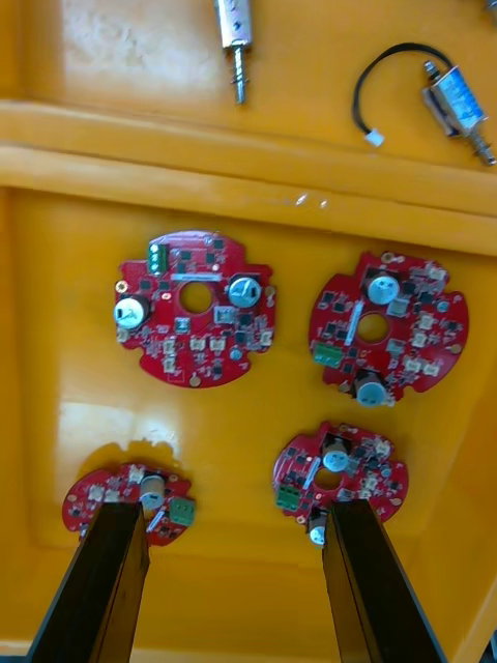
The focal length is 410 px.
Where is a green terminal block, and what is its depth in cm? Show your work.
Pixel: (178, 510)
Opposite edges: (170, 511), (194, 511)
Span in the image = 194 - 170 = 24 px
True span ~ 1.7 cm
Depth = focal length * true span / span in the image = 410 * 1.7 / 24 = 29.0 cm
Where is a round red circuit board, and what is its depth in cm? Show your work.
Pixel: (368, 466)
Opposite edges: (274, 481), (405, 465)
Span in the image = sqrt((405 - 274)**2 + (481 - 465)**2) = 132 px
True span ~ 9.0 cm
Depth = focal length * true span / span in the image = 410 * 9.0 / 132 = 28.0 cm
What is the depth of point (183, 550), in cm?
31.6
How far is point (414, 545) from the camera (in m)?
0.32
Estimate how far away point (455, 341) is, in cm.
23.7
